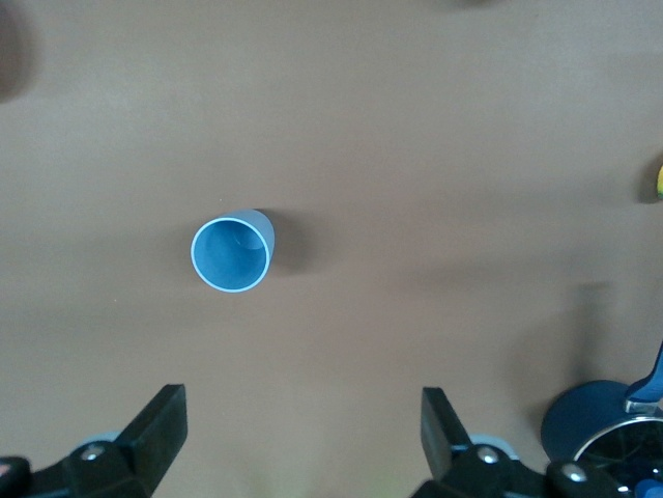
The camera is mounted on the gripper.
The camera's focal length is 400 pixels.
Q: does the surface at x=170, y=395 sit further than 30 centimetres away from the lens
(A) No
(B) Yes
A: (A)
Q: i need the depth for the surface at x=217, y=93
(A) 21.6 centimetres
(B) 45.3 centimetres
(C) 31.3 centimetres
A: (B)
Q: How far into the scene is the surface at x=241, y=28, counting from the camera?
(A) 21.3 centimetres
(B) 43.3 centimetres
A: (B)
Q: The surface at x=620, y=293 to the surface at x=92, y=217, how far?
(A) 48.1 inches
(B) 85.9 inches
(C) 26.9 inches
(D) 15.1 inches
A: (C)
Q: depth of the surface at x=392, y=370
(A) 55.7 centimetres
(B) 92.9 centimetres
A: (A)
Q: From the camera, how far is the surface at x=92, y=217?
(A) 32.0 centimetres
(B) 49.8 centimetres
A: (B)
